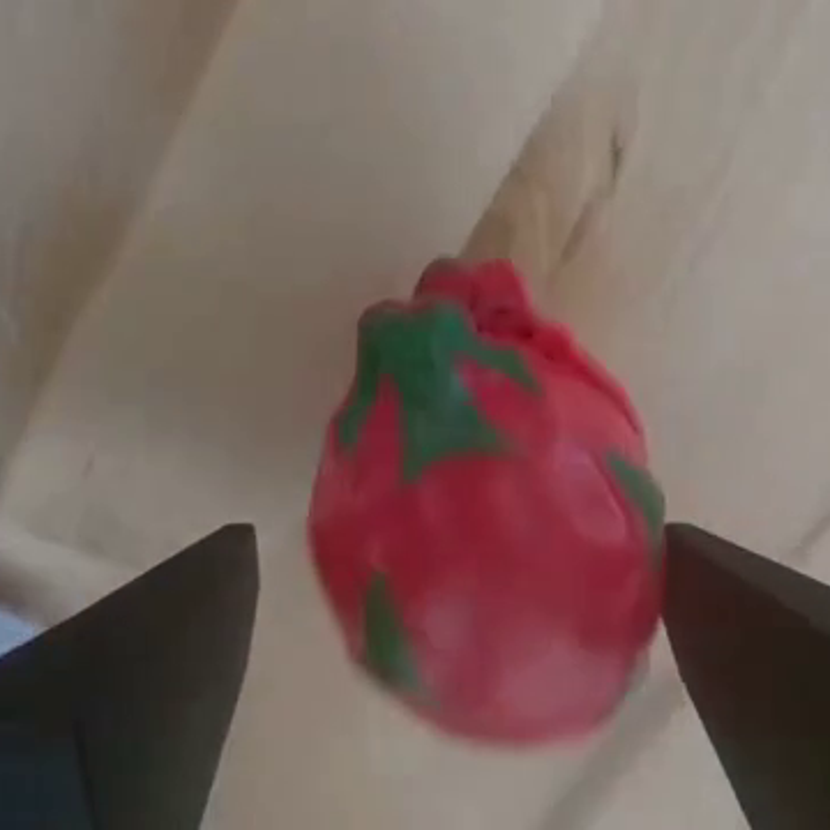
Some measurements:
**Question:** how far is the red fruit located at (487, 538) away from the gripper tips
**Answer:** 2.8 cm

